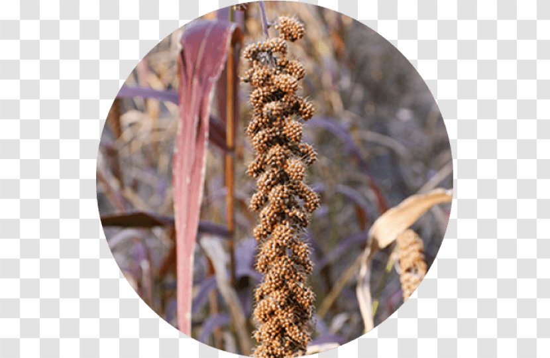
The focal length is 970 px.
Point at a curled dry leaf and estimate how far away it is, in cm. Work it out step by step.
Pixel: (387, 236)
Opposite edges: (361, 315), (438, 188)
Span in pixels = √((438 − 361)² + (315 − 188)²) = 149 px
Actual span ≈ 8.1 cm
Depth = focal length × actual span / span in pixels = 970 × 8.1 / 149 = 52.7 cm
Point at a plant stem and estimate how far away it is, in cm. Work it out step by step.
Pixel: (229, 152)
Opposite edges: (231, 7), (233, 286)
Span in pixels = √((233 − 231)² + (286 − 7)²) = 279 px
Actual span ≈ 15.2 cm
Depth = focal length × actual span / span in pixels = 970 × 15.2 / 279 = 52.8 cm
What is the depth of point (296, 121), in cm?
44.8
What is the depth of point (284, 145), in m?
0.445
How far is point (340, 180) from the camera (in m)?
0.591
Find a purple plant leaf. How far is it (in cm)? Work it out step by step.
Pixel: (193, 142)
Opposite edges: (177, 325), (204, 20)
Span in pixels = √((204 − 177)² + (325 − 20)²) = 306 px
Actual span ≈ 15.3 cm
Depth = focal length × actual span / span in pixels = 970 × 15.3 / 306 = 48.5 cm
